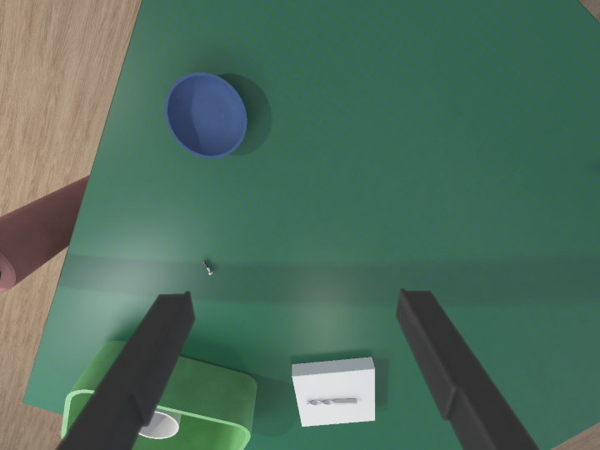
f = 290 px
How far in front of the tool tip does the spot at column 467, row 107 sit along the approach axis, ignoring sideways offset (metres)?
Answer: Approx. 0.273 metres.
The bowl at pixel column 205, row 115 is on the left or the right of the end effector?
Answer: Left.
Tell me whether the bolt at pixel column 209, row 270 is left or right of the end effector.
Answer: Left.
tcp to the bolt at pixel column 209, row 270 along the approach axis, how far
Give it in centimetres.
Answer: Approx. 27.8 centimetres.
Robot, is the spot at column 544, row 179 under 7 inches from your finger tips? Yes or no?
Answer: No.
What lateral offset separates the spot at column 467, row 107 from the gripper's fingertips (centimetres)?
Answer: 19.5 centimetres right.
